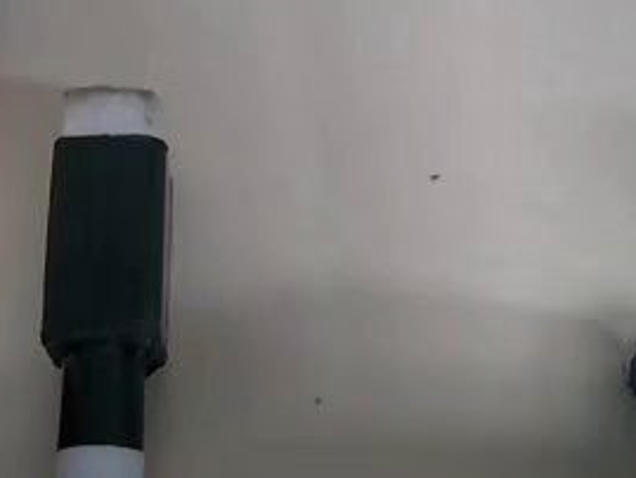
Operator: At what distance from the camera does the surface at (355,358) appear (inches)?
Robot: That's 4.1 inches.
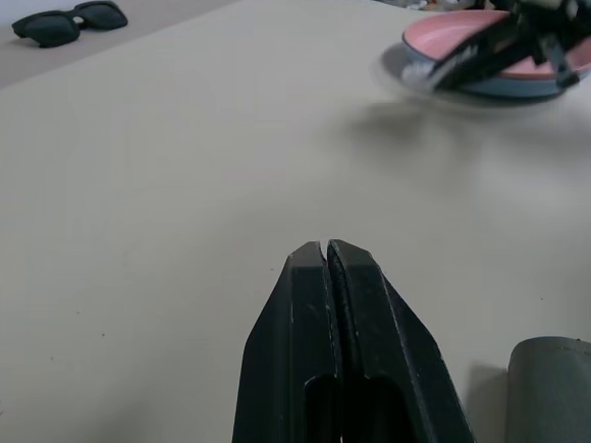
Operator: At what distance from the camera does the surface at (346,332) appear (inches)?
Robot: That's 2.6 inches.
